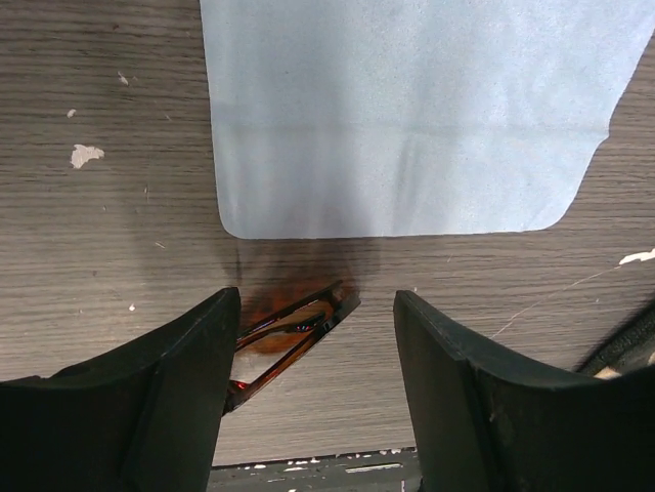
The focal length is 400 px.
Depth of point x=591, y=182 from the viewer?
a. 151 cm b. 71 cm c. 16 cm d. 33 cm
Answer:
c. 16 cm
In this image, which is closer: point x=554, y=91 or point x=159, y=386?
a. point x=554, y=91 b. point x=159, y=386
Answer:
b. point x=159, y=386
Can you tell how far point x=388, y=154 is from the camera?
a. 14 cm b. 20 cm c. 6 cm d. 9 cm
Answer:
a. 14 cm
